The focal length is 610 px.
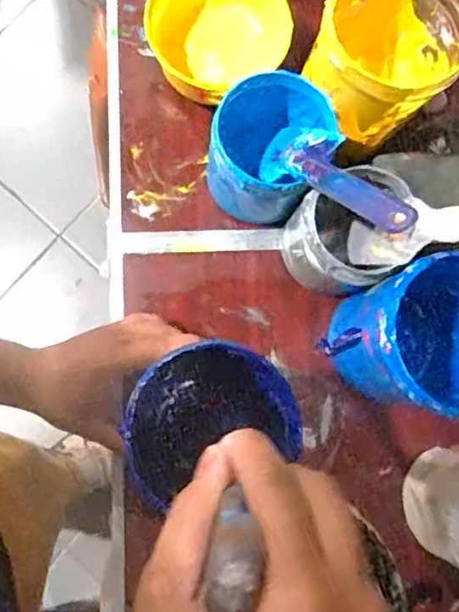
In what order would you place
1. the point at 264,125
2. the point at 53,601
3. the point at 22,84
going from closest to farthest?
the point at 264,125 → the point at 53,601 → the point at 22,84

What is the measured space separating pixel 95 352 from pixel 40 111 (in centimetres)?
134.5

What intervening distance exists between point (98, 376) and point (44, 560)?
0.640 feet

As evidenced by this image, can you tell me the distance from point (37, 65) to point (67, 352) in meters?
1.315

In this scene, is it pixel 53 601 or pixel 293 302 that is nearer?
pixel 293 302

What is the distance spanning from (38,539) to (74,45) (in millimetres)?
1240

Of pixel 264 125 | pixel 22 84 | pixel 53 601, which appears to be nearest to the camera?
pixel 264 125

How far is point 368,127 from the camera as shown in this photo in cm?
44.4

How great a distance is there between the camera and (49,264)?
1.199 metres

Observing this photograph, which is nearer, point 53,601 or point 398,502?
point 398,502

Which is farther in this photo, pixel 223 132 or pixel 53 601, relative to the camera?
pixel 53 601

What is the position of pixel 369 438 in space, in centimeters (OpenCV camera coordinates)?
(11.1, 10.4, 50.9)

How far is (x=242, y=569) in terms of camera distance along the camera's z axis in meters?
0.172

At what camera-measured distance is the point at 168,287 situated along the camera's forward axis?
50.1 cm

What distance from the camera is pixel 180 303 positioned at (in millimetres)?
503

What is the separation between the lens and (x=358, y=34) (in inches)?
18.48

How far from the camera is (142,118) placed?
0.521 m

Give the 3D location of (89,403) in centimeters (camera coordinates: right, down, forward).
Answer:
(-9.6, 6.5, 42.0)

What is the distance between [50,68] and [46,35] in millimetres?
90

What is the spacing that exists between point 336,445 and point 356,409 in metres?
0.034

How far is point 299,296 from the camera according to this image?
520 millimetres

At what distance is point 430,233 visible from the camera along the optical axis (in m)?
0.393

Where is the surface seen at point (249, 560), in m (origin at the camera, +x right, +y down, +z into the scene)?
(0.005, 0.068, 0.174)
